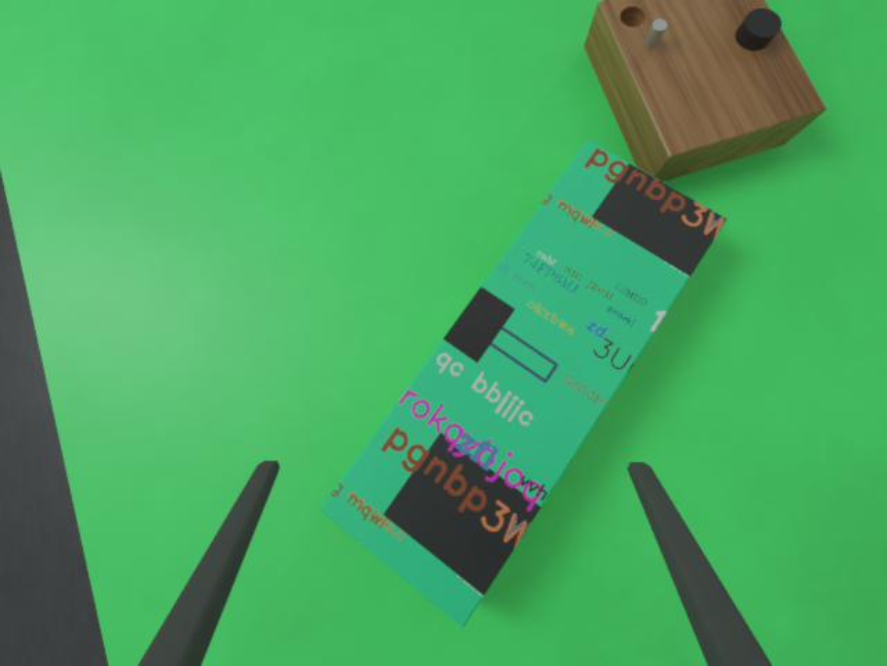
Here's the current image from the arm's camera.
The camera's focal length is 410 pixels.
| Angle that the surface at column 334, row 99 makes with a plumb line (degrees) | 90 |
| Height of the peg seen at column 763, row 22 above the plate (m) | 0.007 |
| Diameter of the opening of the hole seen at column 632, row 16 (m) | 0.012 |
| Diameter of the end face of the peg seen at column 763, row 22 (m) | 0.016 |
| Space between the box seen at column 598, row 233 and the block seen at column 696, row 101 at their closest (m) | 0.012 |
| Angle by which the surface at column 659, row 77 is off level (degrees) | 0 |
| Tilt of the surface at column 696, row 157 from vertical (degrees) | 0 |
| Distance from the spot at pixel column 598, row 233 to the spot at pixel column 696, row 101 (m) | 0.080 |
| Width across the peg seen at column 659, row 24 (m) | 0.006 |
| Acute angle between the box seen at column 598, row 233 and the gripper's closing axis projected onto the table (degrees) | 54 |
